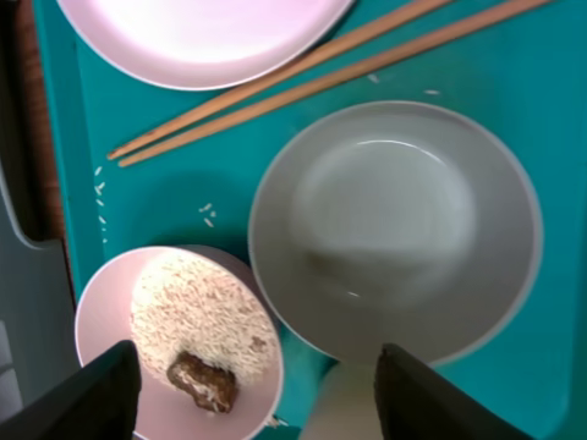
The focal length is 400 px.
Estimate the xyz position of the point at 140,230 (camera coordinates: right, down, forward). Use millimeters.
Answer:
(-98, 7, 245)

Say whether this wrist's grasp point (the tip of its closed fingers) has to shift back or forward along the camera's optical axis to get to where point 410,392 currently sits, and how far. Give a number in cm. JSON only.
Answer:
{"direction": "back", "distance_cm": 1.8}

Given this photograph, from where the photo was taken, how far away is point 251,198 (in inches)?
9.04

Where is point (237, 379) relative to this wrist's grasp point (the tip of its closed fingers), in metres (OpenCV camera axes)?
(-0.025, 0.062, 0.144)

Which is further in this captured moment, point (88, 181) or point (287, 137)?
point (88, 181)

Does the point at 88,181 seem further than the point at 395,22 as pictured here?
Yes

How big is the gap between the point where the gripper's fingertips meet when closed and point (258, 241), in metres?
0.10

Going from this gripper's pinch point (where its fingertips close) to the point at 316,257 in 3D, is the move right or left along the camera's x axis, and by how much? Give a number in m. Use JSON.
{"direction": "right", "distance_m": 0.021}

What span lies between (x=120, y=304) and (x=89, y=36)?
0.16 metres

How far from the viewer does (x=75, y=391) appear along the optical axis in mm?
64

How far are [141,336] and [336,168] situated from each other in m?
0.16

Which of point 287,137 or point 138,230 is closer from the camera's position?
point 287,137

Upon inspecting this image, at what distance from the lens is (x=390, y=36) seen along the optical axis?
0.657 feet

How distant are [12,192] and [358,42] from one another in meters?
0.22

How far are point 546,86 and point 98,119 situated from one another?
242 mm

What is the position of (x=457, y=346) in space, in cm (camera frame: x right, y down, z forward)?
(7.1, 5.5, 17.9)

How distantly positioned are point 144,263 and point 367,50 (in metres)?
0.17

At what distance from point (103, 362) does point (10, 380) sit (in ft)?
0.67

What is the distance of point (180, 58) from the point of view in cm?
21.1

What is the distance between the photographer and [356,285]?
0.22 metres

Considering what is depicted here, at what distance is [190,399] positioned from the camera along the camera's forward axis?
0.24 meters

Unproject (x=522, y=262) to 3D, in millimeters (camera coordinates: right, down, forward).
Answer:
(101, 19, 185)

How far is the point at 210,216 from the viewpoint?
0.774ft

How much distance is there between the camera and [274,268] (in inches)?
7.81

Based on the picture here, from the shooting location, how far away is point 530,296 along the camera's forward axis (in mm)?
217
